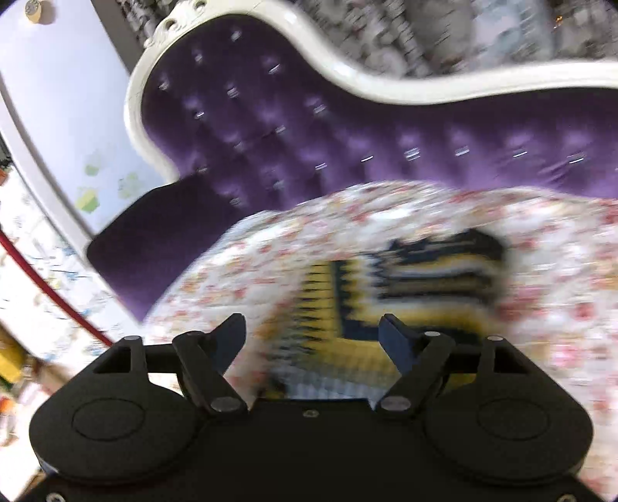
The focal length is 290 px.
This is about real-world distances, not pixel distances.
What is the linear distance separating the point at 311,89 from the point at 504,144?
0.35 m

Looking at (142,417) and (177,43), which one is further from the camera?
(177,43)

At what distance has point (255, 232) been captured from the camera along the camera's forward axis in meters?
0.52

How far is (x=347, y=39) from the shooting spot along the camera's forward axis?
0.41 metres

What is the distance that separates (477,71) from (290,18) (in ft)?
1.14

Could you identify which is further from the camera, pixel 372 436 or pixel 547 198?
pixel 547 198

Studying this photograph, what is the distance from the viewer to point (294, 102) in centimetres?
49.8

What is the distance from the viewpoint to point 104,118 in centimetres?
57.9

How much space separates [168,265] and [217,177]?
0.729 ft

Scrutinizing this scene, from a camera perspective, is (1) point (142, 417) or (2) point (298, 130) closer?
(1) point (142, 417)

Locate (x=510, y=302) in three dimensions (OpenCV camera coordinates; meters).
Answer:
(0.181, 0.043, 0.219)

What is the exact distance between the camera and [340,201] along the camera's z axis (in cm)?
47.5

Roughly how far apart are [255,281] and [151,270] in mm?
299

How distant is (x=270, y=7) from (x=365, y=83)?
251 millimetres

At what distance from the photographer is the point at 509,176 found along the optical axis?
352mm

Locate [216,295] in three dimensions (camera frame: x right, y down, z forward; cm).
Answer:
(-14.8, 6.2, 42.3)

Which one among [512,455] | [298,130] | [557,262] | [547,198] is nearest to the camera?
[512,455]

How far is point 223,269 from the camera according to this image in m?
0.47

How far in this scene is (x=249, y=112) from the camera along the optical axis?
531 mm

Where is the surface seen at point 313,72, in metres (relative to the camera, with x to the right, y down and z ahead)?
(-0.001, -0.339, 0.459)

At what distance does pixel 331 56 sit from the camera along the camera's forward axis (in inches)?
17.25

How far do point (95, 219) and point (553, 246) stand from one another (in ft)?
3.20

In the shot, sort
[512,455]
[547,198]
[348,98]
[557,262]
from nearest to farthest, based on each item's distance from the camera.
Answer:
[512,455] → [557,262] → [547,198] → [348,98]
